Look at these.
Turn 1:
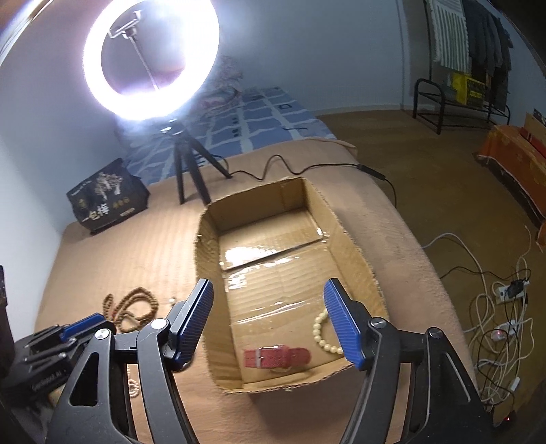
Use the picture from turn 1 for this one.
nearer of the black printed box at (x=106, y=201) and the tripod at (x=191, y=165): The tripod
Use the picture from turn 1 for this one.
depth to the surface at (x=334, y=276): 26 cm
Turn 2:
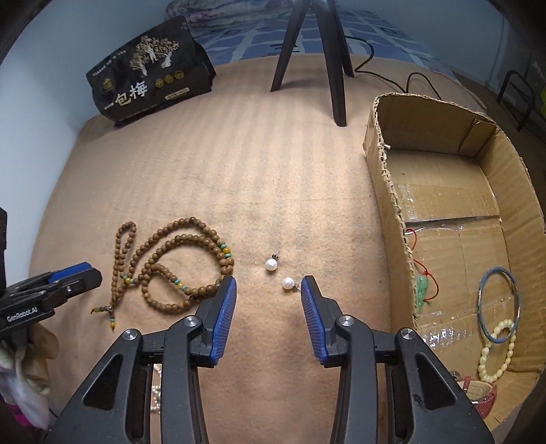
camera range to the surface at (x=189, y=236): 18 cm
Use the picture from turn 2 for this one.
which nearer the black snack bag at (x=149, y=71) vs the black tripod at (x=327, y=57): The black tripod
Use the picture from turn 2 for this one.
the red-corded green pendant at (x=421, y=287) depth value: 12 cm
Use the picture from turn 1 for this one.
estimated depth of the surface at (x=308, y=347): 20 cm
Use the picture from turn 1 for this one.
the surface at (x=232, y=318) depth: 25 cm
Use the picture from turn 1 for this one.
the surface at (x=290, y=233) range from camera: 32 cm
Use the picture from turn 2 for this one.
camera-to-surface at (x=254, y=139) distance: 21 cm
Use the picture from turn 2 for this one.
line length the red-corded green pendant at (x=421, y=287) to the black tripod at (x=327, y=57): 23 cm
